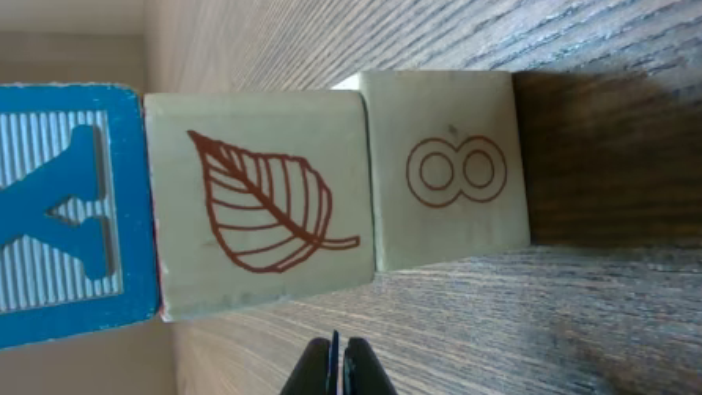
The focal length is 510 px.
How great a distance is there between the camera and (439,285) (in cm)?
11.9

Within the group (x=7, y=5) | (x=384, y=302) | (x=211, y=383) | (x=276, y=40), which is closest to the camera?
(x=384, y=302)

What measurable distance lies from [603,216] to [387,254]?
0.108ft

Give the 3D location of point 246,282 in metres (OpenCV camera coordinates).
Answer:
(-0.014, 0.011, 0.069)

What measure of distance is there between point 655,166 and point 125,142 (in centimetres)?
6.9

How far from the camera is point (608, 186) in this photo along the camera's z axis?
0.08m

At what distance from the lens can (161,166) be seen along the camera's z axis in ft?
0.21

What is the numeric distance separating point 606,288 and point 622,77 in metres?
0.03

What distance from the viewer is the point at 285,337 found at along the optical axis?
0.775ft

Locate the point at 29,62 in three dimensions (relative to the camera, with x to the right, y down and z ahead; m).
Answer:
(-0.524, -0.220, 0.803)

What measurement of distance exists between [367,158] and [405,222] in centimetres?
1.1

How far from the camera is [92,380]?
788 millimetres

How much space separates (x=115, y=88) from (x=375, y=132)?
0.118ft

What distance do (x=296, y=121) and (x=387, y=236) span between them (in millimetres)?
22

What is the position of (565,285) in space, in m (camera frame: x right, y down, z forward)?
(0.035, 0.014, 0.086)

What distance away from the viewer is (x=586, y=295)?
0.270ft

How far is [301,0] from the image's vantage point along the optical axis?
0.18 metres

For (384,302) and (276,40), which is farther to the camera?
(276,40)

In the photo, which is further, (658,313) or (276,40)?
(276,40)

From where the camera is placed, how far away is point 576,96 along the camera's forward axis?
7.9 cm

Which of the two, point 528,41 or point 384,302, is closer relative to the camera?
point 528,41

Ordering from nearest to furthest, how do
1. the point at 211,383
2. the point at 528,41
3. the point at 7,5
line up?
the point at 528,41, the point at 211,383, the point at 7,5

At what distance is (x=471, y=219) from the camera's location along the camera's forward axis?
0.08 metres
